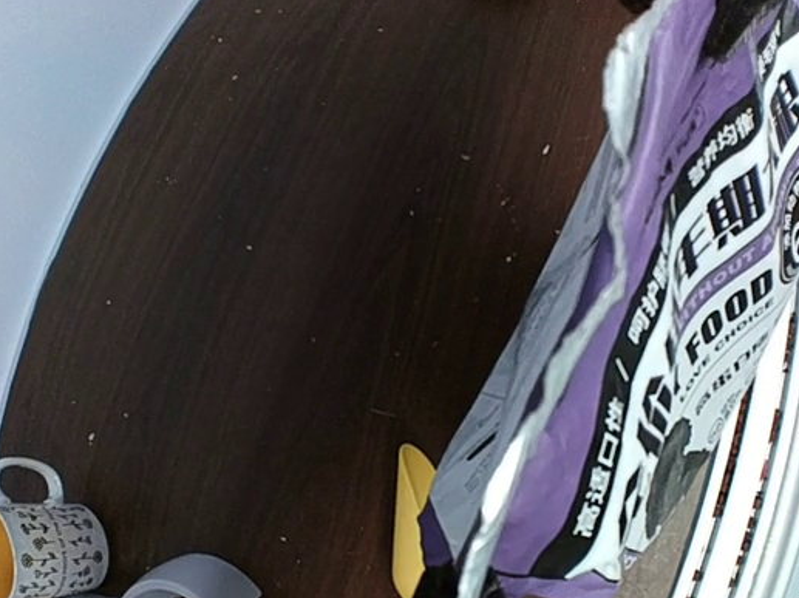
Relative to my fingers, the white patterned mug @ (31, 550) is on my left.
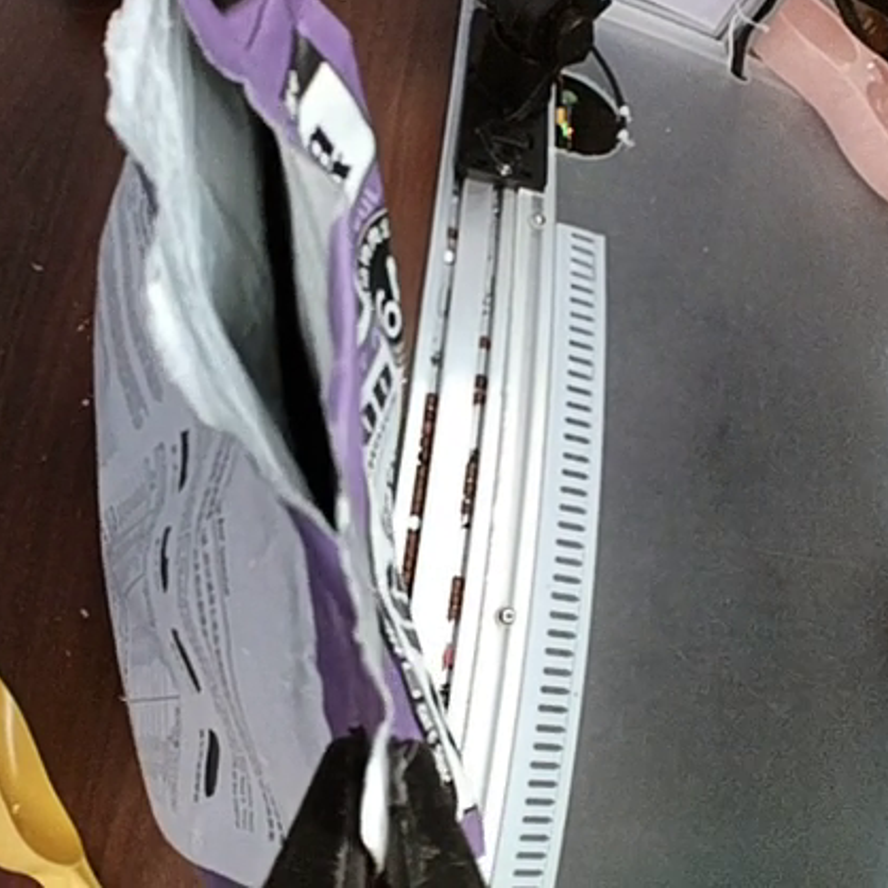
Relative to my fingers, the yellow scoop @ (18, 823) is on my left.
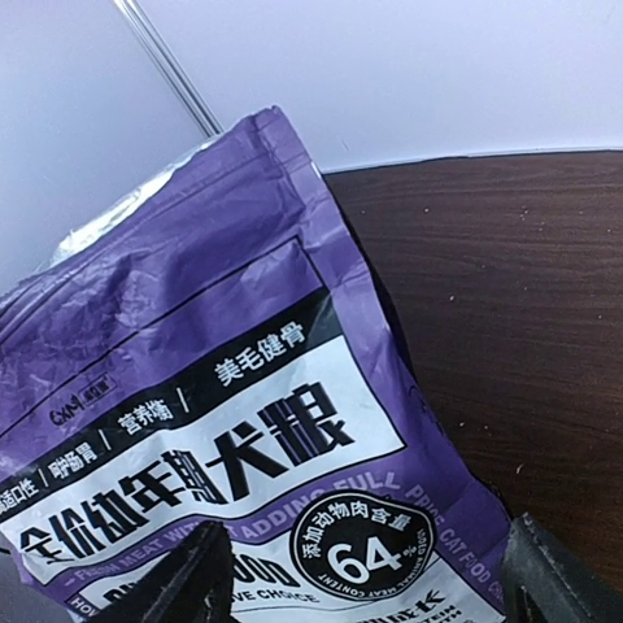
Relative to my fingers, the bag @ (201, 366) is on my left.
